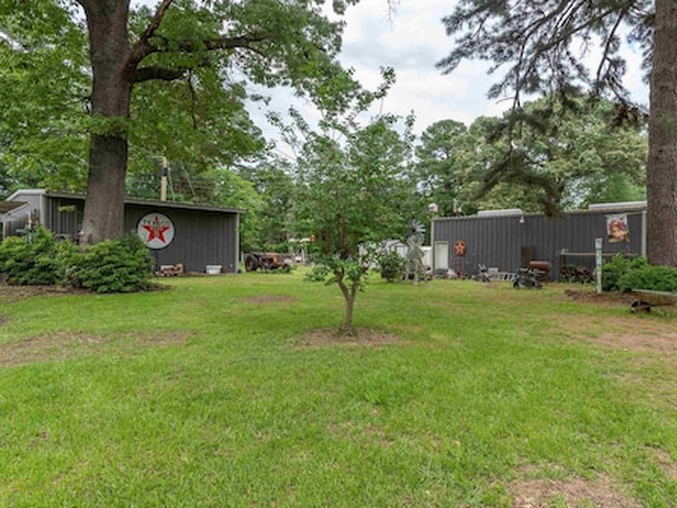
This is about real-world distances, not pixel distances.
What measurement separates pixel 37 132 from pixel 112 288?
4412 millimetres

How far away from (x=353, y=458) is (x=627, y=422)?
6.18 ft

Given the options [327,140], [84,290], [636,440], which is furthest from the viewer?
[84,290]

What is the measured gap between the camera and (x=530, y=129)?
37.3 ft

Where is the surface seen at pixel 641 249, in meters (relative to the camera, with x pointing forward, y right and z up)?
(11.55, 9.16, 0.14)

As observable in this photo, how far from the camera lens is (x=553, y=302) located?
28.4 feet

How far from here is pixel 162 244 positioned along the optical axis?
1653cm

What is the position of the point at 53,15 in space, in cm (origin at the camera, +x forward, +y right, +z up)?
(1060, -640, 542)

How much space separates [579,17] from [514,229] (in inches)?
285

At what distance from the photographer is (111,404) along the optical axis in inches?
126

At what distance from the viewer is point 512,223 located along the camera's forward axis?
15.5 meters

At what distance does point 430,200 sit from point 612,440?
3.81 meters

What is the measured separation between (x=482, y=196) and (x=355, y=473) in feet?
33.6

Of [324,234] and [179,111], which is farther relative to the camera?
[179,111]

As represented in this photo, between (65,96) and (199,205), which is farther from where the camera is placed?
(199,205)

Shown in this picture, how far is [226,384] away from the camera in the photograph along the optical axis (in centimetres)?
359

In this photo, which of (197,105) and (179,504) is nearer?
(179,504)

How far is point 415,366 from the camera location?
13.0 ft

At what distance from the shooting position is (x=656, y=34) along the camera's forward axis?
8.63 meters

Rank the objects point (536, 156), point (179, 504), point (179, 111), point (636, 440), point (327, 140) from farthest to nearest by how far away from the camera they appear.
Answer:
point (536, 156) → point (179, 111) → point (327, 140) → point (636, 440) → point (179, 504)

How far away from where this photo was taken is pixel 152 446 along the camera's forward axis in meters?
2.54

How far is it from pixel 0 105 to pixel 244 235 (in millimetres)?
20429

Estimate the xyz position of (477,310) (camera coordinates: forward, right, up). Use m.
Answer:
(7.69, 2.70, -1.08)
